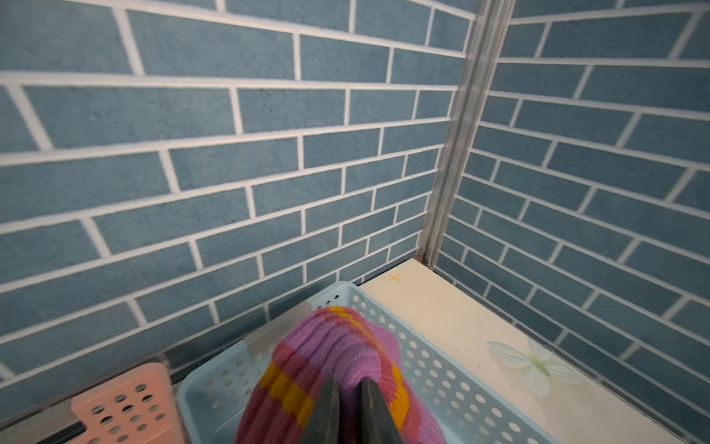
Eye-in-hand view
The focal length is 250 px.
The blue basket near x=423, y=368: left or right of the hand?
Right
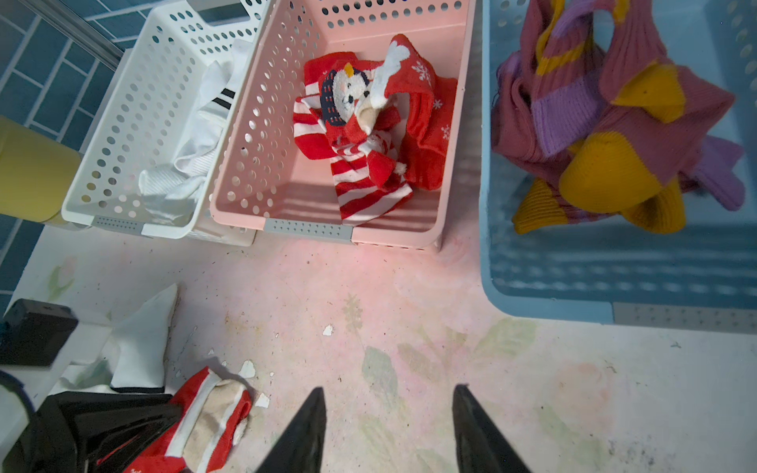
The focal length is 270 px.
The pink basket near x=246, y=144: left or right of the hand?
Left
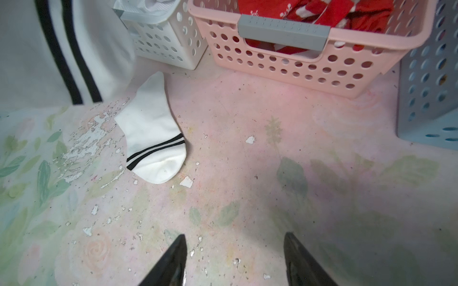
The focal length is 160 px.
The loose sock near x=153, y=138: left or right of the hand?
Left
